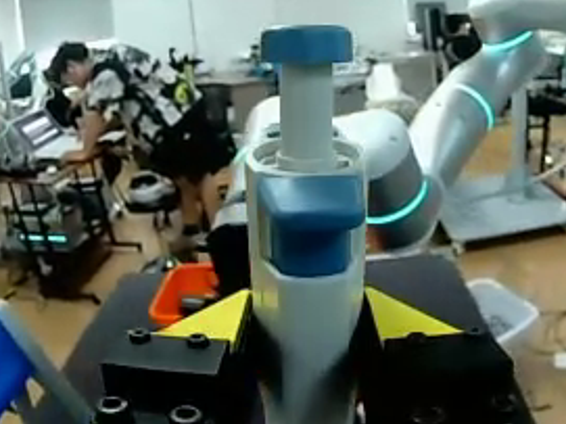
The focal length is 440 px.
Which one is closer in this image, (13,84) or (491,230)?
(491,230)

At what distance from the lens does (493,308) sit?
1.495m

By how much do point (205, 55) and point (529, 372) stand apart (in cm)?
489.0

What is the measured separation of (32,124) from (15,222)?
88.0 cm

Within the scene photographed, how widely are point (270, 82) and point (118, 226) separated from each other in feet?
5.969

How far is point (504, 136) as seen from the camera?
385.4 cm

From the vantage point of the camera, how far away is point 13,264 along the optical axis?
258.9 centimetres

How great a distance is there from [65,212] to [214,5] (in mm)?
3471

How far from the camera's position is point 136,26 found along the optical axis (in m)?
5.066

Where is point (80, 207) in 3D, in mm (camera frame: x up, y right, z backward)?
(-17, -1321, -2702)

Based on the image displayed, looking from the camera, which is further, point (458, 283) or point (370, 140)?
point (458, 283)

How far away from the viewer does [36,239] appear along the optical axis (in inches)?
94.45

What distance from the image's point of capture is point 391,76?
7.578 feet

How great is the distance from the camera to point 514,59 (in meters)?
0.601

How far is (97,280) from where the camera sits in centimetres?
237.6

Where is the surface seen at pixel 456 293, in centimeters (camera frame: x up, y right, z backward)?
(-15.4, 30.2, -73.9)

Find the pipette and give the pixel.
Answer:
(308, 234)

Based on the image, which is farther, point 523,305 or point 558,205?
point 558,205
